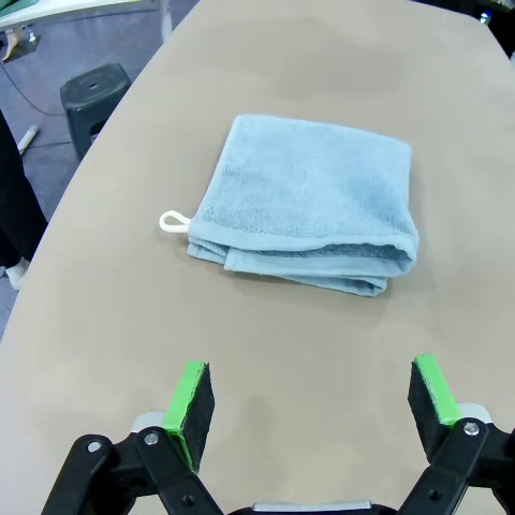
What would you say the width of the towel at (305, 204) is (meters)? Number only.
0.188
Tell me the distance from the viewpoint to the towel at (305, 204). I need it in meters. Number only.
0.355
